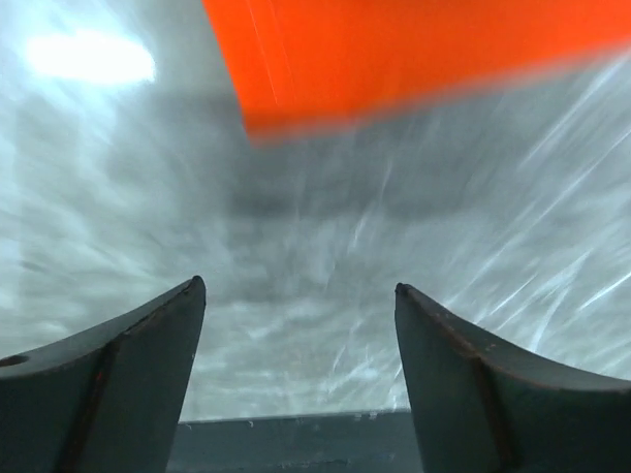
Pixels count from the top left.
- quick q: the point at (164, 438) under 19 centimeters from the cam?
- Yes.
